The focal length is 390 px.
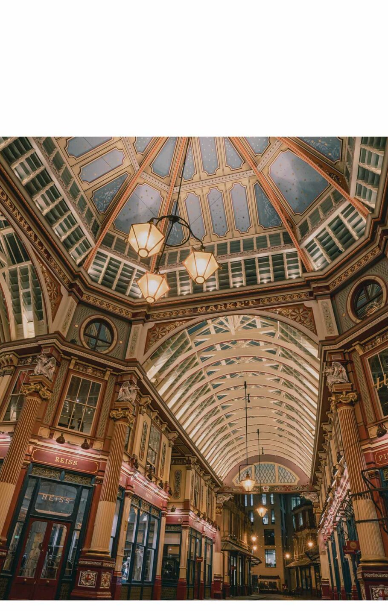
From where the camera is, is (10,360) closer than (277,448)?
Yes

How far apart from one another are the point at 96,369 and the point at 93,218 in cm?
656

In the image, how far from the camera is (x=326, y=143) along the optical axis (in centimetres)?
1591

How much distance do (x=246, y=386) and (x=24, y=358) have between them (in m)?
14.1

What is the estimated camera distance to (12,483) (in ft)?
39.0

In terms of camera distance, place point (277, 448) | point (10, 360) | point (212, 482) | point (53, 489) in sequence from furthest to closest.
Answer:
1. point (277, 448)
2. point (212, 482)
3. point (10, 360)
4. point (53, 489)

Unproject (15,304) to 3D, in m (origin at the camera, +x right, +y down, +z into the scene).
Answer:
(-7.27, 0.01, 16.07)

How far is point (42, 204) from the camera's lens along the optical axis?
15.2m

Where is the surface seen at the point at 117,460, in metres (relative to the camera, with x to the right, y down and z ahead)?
(-2.79, 5.63, 13.71)

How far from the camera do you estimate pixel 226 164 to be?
18530 millimetres

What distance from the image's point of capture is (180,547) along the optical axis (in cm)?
1946

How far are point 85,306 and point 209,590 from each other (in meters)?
20.5

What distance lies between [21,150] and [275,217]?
10.7 m

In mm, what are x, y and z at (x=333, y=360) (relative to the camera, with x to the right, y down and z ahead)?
(4856, 1941, 13470)

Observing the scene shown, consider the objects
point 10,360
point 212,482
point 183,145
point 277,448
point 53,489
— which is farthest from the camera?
point 277,448

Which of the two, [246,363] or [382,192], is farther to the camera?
[246,363]

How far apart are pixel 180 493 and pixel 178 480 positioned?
789 mm

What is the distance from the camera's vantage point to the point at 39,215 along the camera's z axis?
48.4 ft

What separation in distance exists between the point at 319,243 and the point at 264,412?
15.9 metres

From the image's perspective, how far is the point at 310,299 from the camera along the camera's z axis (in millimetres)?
15551

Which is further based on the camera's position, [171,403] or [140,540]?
[171,403]

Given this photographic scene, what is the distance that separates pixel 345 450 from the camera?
11.7 m

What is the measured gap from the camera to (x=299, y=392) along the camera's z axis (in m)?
23.1
